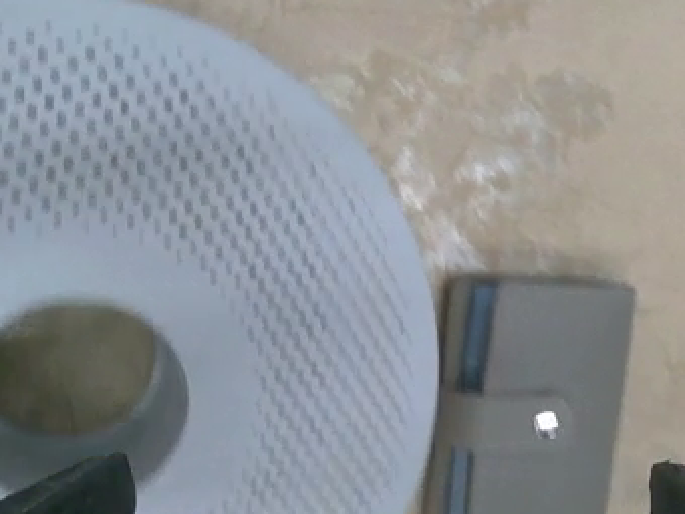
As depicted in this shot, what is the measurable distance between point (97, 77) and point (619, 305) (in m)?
0.210

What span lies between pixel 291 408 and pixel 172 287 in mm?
47

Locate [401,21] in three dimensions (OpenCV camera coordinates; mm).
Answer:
(21, -81, 307)

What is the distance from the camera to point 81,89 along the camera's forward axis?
21.2cm

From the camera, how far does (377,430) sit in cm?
25.0

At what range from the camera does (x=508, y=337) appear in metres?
0.311

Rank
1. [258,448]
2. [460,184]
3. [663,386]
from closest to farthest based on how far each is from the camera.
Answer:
[258,448] < [460,184] < [663,386]

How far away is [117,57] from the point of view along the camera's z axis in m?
0.214

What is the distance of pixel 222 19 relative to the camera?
0.287 m

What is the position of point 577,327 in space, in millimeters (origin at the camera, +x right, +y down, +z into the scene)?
(89, 27, 321)

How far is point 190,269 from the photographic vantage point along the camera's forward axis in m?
0.226

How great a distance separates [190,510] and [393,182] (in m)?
0.137

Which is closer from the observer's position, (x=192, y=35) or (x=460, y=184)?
(x=192, y=35)

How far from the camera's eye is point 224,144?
0.737ft

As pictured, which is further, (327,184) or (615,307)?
(615,307)

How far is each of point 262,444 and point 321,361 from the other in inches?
1.09

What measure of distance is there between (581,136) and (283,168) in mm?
155

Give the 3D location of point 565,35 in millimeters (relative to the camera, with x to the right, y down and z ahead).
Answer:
(85, -84, 329)

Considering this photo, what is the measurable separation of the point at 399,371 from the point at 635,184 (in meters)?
0.157

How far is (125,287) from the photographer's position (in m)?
0.222

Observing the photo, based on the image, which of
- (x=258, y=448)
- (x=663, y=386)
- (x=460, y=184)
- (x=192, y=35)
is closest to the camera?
(x=192, y=35)

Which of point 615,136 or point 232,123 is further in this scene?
point 615,136

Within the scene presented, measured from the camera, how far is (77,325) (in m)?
0.236
